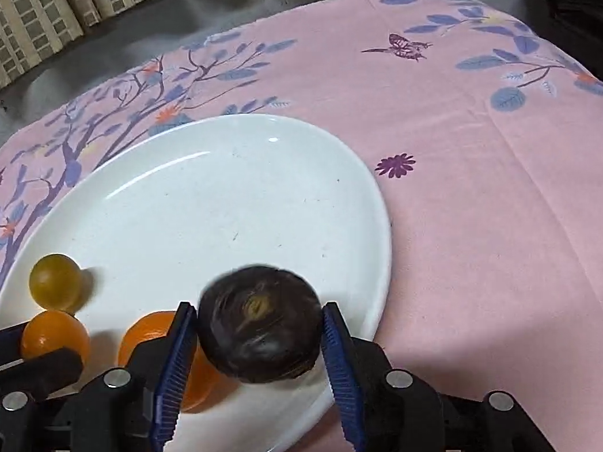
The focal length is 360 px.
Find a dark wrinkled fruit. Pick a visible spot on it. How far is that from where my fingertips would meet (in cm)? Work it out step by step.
Where the fingertips would meet: pixel (261, 320), depth ~ 12.9 cm
Dark wrinkled fruit: pixel (260, 331), depth ~ 10.6 cm
Ahead = object depth - fingertip depth = 10.6 - 12.9 = -2.3 cm
Right of the fingertips ~ -0.1 cm
Down from the fingertips ~ -0.3 cm
Distance = sqrt(ahead**2 + right**2 + down**2) = sqrt((-2.3)**2 + (-0.1)**2 + (-0.3)**2) = 2.3 cm
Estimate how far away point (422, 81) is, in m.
0.264
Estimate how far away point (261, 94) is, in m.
0.333
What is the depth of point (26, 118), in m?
1.052
